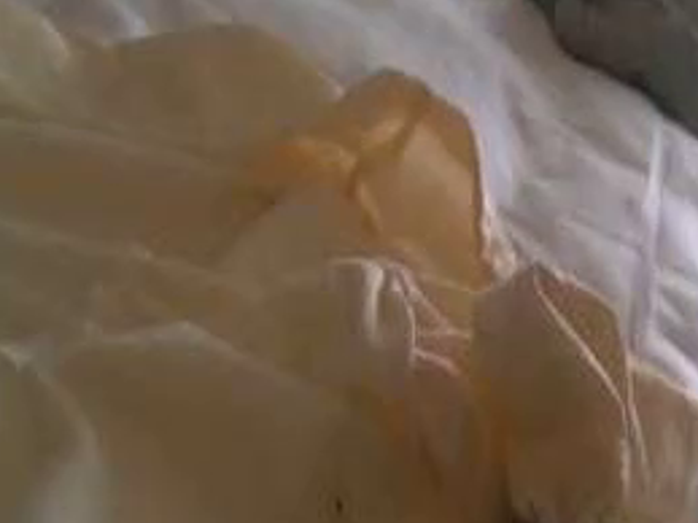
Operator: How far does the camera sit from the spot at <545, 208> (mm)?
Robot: Looks like 471 millimeters.
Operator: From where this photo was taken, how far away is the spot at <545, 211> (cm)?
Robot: 46.6 centimeters or so.
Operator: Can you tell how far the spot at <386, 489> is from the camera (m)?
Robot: Around 0.225 meters.
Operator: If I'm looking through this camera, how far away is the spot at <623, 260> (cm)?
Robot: Maybe 44.5 centimeters.
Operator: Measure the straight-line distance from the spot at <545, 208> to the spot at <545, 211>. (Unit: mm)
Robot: Straight line: 5 millimeters.
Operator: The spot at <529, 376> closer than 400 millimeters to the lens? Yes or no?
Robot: Yes.
